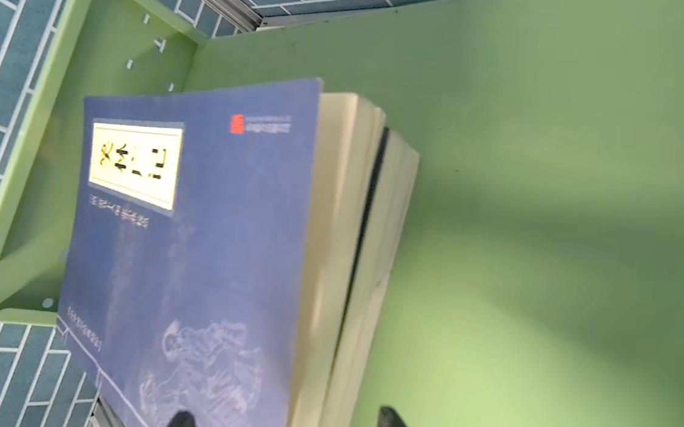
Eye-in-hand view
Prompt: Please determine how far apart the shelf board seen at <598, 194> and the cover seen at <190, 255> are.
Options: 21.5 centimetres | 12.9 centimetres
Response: 12.9 centimetres

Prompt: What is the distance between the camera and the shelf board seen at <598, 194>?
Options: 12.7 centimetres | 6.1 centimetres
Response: 12.7 centimetres

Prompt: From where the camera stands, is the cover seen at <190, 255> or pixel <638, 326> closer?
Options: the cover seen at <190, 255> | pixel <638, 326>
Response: pixel <638, 326>

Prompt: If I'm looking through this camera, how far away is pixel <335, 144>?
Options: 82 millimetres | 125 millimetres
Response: 125 millimetres

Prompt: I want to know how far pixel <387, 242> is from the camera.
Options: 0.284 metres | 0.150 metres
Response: 0.150 metres

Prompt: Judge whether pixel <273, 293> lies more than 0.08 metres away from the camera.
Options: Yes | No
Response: Yes

